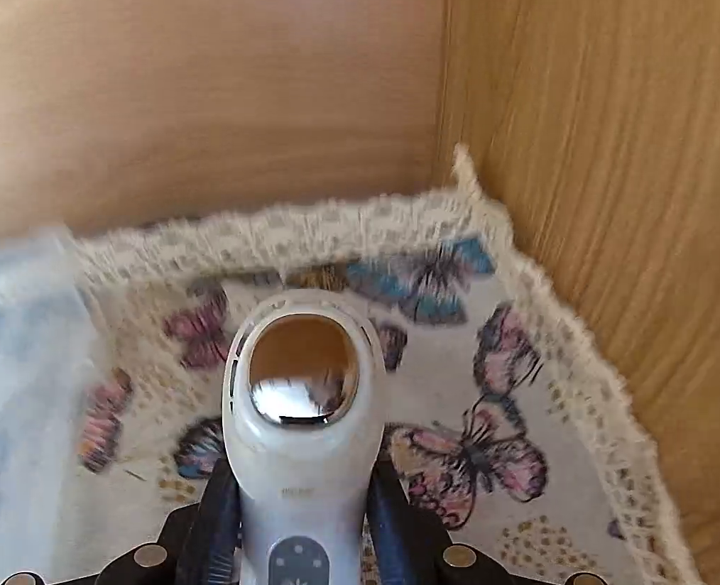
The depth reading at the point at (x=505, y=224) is 21.9 cm.
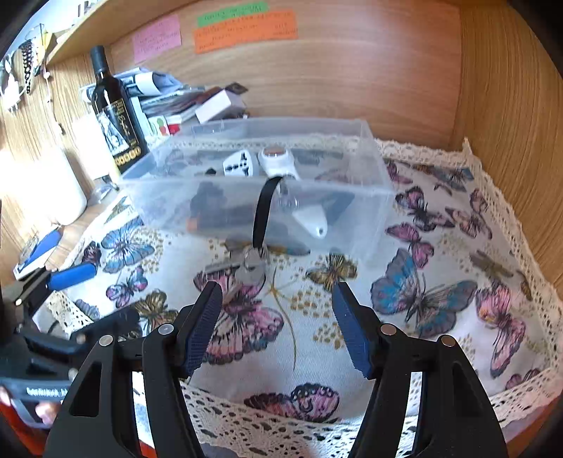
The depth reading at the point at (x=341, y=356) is 12.3 cm.
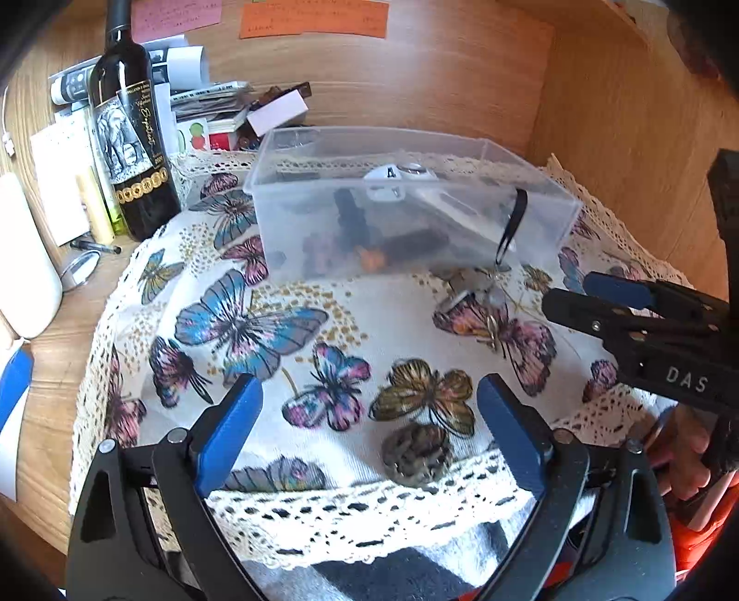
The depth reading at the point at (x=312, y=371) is 14.4 cm.
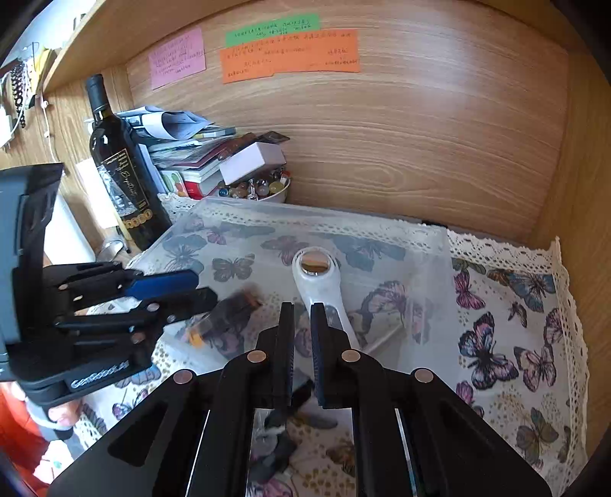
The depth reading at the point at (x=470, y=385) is 13.7 cm.
